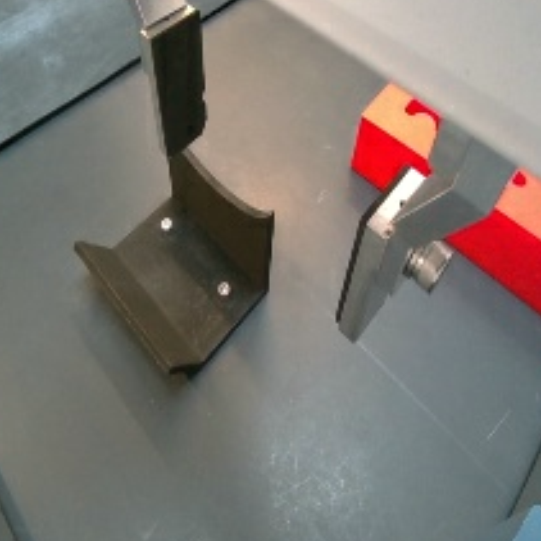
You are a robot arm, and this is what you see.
1. Find a squat dark U-notched block. Give the pixel, then the depth in centimeters.
(178,275), 33.8 centimetres
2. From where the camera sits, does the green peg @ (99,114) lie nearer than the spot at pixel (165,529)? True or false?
green peg not visible
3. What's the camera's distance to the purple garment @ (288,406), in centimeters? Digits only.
can't see any purple garment
